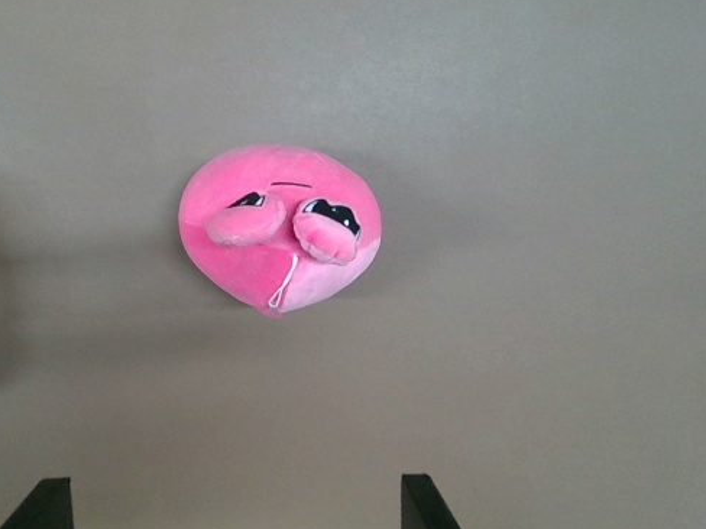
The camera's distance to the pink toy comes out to 0.41 metres.
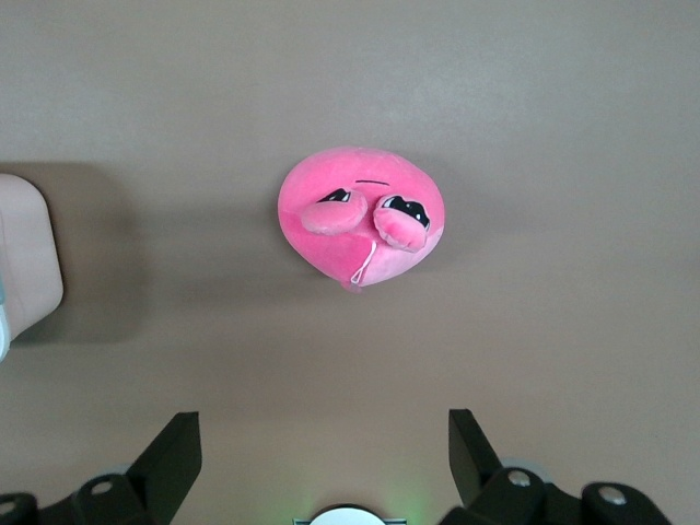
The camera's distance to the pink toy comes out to 0.37 metres.
